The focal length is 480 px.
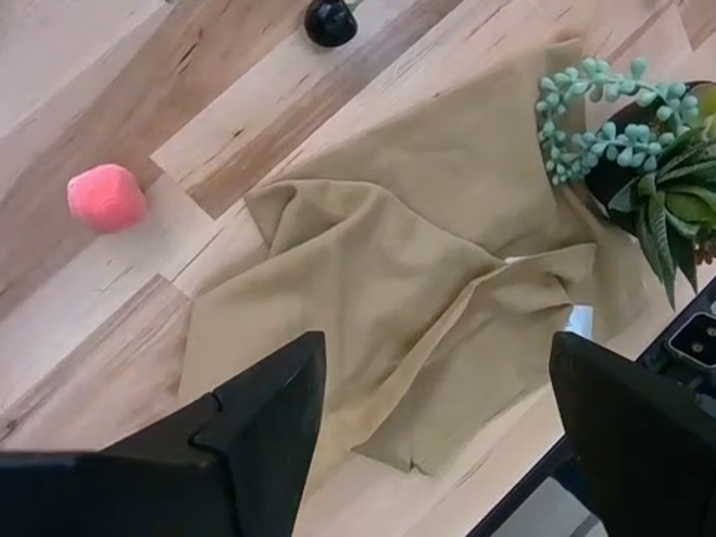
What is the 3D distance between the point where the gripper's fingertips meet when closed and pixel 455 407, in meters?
0.250

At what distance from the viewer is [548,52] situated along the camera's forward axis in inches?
11.69

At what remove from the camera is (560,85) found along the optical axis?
0.920ft

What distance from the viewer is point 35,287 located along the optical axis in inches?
10.00

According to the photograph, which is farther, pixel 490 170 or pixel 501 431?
pixel 501 431

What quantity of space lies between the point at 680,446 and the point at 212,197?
9.65 inches

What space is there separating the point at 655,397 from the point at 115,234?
25.5 centimetres

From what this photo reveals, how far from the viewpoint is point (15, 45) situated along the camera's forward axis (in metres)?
0.226

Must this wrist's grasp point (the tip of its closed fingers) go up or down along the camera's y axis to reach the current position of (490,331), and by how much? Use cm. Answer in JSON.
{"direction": "down", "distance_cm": 2.4}

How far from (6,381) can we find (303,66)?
0.731 ft

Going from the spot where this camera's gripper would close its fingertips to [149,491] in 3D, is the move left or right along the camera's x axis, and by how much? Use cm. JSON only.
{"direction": "left", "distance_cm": 3.9}

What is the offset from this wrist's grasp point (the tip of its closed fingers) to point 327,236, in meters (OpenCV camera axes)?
(-0.037, -0.037, 0.157)

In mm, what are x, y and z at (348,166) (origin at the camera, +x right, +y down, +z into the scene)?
(-5, -59, 281)

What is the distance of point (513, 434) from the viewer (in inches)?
14.75

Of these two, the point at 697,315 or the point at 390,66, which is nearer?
the point at 390,66

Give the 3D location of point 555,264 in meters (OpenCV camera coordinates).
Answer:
(0.135, -0.003, 0.317)

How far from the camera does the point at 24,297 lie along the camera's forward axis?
0.254 meters

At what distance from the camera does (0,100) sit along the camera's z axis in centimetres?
23.0

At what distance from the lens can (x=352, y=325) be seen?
28.2 cm

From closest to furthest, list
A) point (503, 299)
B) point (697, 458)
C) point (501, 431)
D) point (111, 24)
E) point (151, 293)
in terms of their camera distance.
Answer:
point (697, 458) < point (111, 24) < point (151, 293) < point (503, 299) < point (501, 431)

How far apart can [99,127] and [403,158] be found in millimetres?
157

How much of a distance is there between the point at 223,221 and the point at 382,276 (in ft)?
0.307

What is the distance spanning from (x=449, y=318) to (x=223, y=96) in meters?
0.178

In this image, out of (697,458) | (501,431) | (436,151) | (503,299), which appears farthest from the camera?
(501,431)

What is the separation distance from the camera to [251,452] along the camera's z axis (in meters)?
0.066

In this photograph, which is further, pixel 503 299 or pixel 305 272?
pixel 503 299

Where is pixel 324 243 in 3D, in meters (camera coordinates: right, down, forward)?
(-0.017, -0.013, 0.265)
